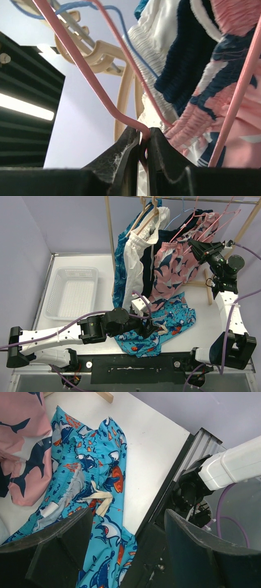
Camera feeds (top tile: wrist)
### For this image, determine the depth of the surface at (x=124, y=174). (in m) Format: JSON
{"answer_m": 0.072}

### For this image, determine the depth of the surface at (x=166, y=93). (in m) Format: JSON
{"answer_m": 0.251}

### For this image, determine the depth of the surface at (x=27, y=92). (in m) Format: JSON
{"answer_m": 2.220}

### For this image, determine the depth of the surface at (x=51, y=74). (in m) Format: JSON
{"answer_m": 2.504}

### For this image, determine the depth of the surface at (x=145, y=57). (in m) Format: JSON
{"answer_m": 0.279}

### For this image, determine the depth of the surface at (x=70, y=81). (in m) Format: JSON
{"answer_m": 0.995}

